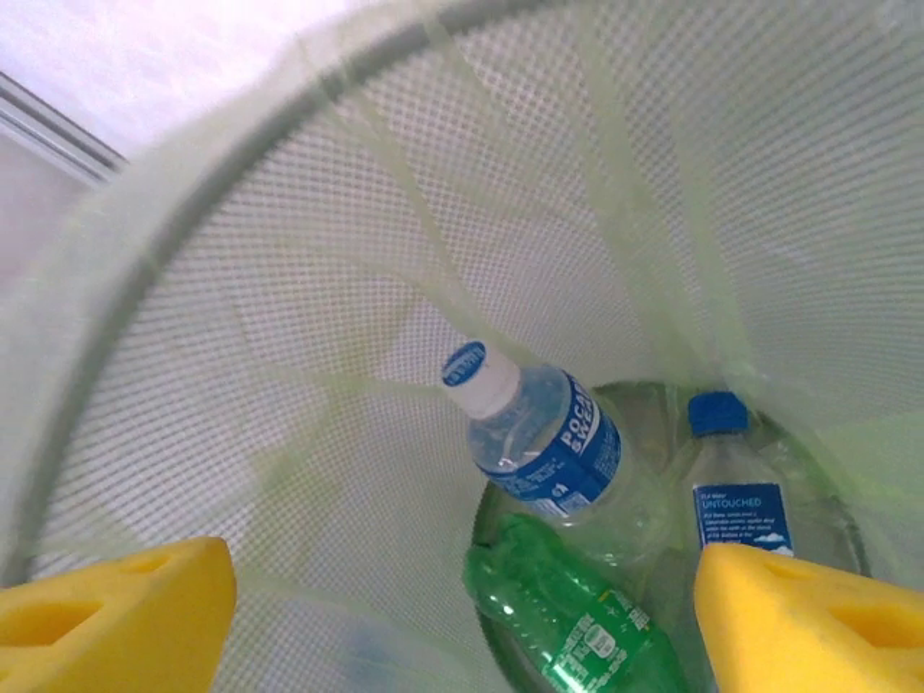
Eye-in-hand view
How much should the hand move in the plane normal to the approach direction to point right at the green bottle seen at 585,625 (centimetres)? Right by 6.1 centimetres; down by 17.6 centimetres
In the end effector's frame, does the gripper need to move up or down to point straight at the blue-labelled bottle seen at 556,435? Down
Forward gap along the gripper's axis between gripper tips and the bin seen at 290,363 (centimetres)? 11.0 centimetres
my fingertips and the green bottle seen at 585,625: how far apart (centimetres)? 23.0 centimetres
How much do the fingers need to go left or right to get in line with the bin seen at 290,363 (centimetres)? Left by 6.2 centimetres
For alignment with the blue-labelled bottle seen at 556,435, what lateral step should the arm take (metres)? Right by 0.040 metres
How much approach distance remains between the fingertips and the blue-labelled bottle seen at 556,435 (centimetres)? 14.4 centimetres
